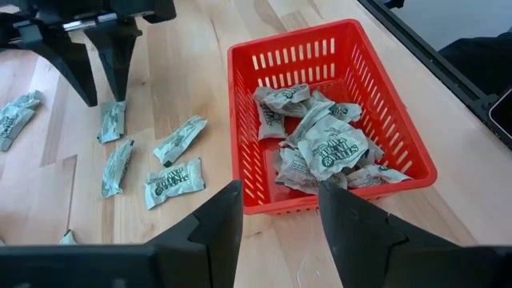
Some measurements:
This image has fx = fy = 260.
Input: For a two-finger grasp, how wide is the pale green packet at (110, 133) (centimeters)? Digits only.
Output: 2.4
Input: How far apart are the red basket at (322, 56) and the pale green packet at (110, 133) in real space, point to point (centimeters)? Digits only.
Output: 22.8
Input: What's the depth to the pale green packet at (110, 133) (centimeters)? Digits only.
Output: 27.2
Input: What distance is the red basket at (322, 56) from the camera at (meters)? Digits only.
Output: 0.235
